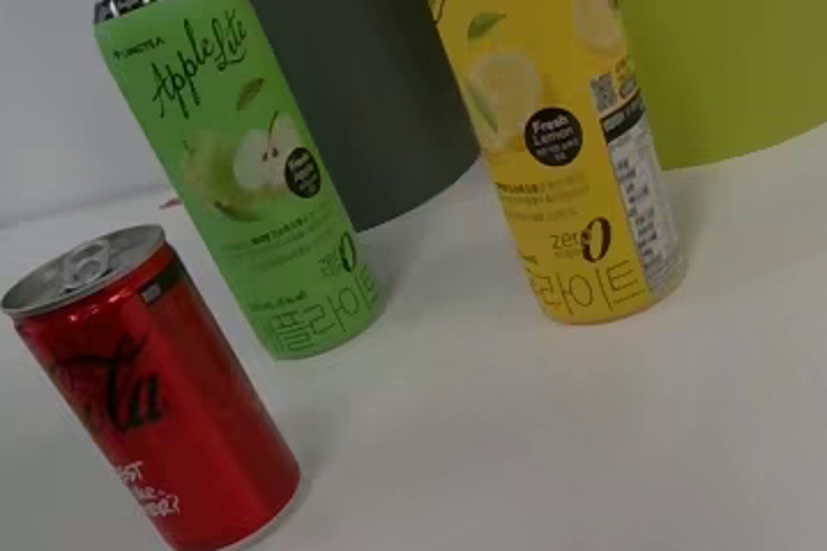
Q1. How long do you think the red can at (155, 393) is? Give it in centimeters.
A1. 11.0 centimeters

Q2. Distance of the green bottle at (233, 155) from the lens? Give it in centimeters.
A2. 37.1 centimeters

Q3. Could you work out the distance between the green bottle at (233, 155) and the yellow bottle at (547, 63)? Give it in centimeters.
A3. 14.4 centimeters

